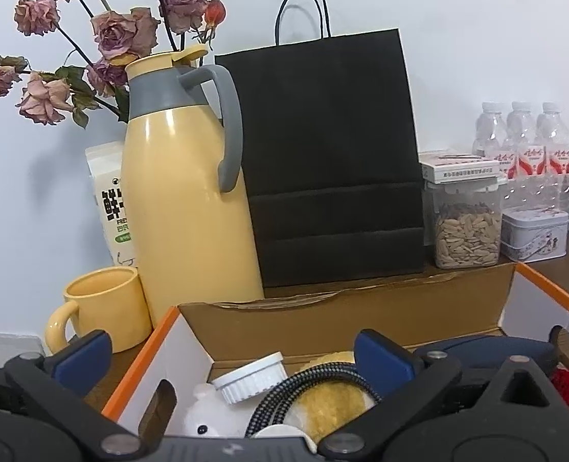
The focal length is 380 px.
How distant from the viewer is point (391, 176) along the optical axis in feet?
1.57

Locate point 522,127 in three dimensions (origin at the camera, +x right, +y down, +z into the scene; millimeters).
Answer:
(396, -168, 521)

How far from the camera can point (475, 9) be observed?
0.50 metres

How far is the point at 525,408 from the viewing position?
2.45 inches

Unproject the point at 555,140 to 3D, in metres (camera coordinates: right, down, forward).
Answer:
(0.463, -0.152, 0.511)

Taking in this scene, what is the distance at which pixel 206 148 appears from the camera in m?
0.37

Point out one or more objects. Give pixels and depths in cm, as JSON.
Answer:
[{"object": "white ramekin", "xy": [249, 377], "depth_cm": 18.5}, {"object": "yellow jug", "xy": [185, 184], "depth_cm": 36.2}]

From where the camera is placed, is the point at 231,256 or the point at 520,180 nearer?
the point at 231,256

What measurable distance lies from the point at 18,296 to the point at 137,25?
693mm

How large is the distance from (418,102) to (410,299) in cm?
36.9

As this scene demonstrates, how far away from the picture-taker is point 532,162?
51.4cm

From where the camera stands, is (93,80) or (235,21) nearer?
(93,80)

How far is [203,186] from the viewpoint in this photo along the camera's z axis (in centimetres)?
36.7

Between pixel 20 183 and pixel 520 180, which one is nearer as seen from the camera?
pixel 520 180

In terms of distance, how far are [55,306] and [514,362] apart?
33.71 inches

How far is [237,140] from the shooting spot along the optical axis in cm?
34.6

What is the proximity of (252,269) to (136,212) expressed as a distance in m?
0.14

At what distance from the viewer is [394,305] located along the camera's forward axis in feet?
1.06
